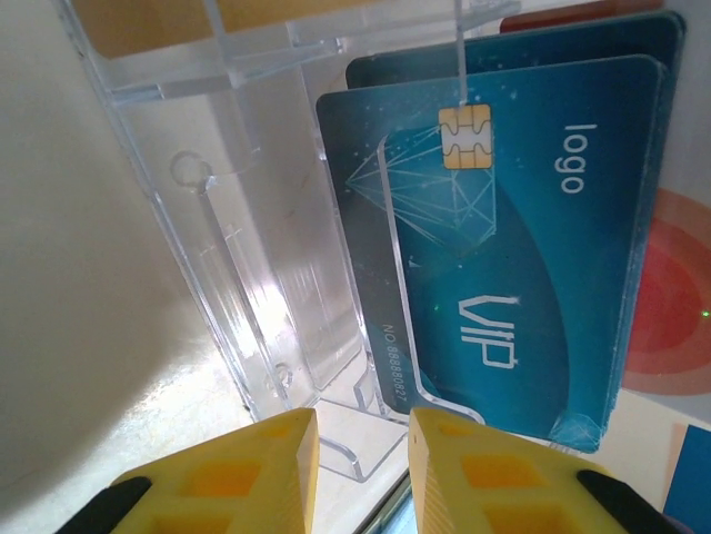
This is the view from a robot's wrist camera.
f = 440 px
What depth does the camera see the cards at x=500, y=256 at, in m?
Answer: 0.085
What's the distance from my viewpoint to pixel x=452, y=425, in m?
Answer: 0.080
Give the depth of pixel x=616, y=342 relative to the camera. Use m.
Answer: 0.087
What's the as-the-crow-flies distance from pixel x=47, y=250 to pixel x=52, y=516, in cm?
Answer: 5.1
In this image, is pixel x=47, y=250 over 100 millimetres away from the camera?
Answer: no
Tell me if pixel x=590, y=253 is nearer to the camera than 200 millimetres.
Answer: yes
